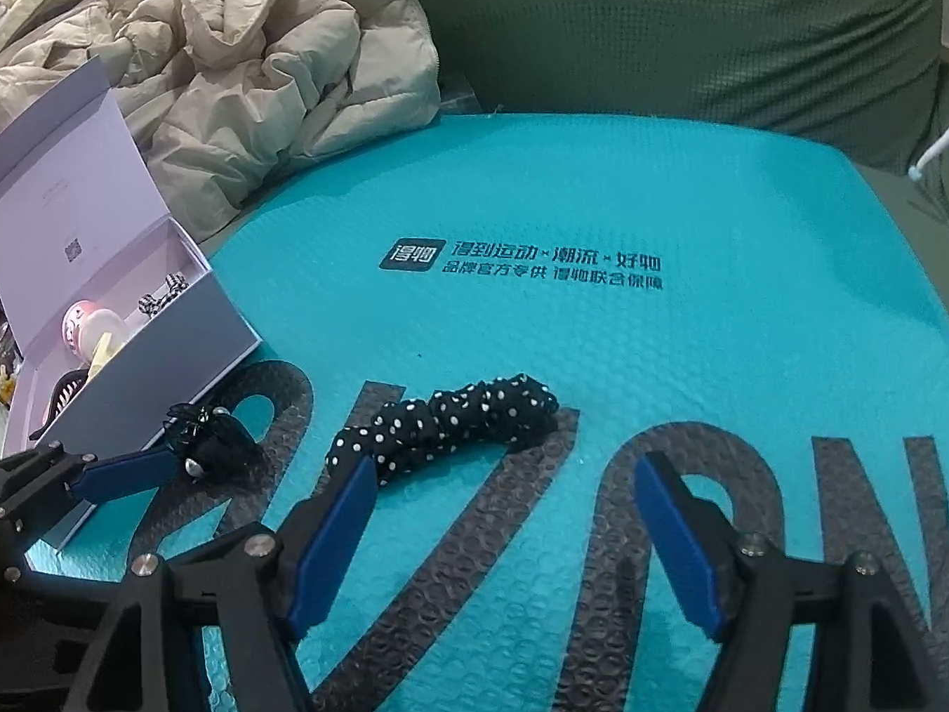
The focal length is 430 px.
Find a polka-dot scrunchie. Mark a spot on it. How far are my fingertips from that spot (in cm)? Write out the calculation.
Where the fingertips would meet: at (507, 462), depth ≈ 12.9 cm
Polka-dot scrunchie: at (408, 434), depth ≈ 17.0 cm
Ahead = object depth - fingertip depth = 17.0 - 12.9 = 4.1 cm
Right of the fingertips ≈ -4.0 cm
Down from the fingertips ≈ 0.1 cm
Distance = √(ahead² + right² + down²) = √(4.1² + (-4.0)² + 0.1²) = 5.7 cm
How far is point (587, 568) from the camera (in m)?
0.14
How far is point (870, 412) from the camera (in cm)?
16.1
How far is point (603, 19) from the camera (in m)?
0.40
